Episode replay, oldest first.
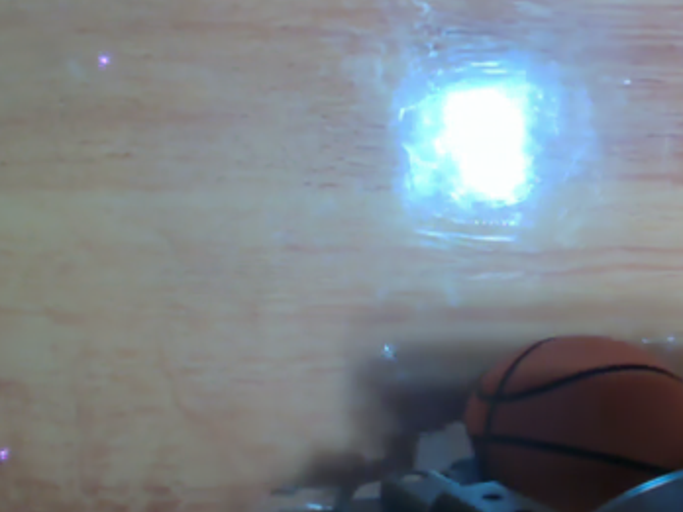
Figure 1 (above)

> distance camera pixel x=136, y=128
0.256 metres
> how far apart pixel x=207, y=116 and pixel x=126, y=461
0.100 metres
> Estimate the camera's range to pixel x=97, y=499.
0.260 metres
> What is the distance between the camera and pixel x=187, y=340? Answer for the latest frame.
0.256 metres
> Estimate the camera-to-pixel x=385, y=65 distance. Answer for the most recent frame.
0.248 metres
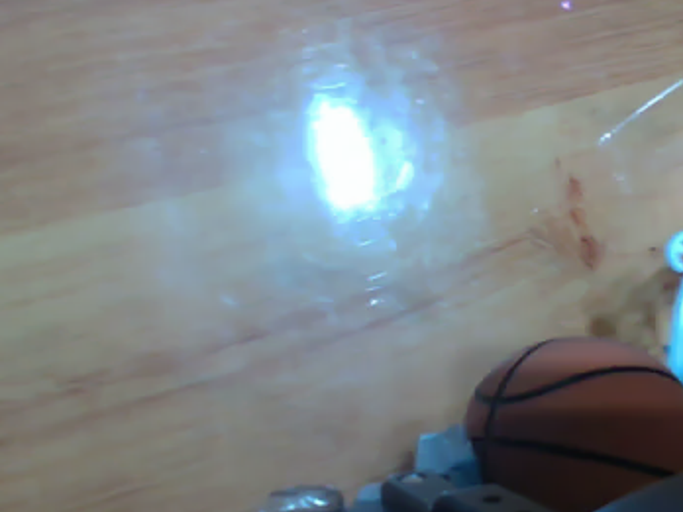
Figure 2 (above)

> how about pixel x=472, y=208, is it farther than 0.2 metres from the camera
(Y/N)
Y
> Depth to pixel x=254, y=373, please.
0.491 metres
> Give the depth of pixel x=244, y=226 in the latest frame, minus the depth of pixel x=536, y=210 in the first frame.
0.247 metres
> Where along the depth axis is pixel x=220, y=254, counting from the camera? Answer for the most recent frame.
0.492 metres
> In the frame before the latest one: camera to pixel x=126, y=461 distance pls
0.259 metres
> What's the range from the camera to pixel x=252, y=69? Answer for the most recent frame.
0.489 metres
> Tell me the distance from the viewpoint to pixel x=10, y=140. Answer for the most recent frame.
0.498 metres
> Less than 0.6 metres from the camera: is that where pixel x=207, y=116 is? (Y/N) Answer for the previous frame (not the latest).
Y
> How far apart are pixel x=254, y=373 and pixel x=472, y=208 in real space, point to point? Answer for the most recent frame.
0.149 metres
